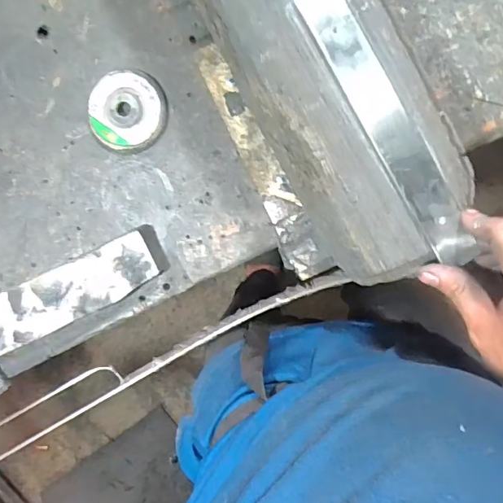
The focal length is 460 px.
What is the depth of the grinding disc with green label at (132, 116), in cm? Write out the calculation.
Edges: (127, 69), (127, 153)
Actual size ~ 8.9 cm
Size in pixels = 153 - 69 = 84 px
Depth = focal length * actual size / size in pixels = 460 * 8.9 / 84 = 48.7 cm
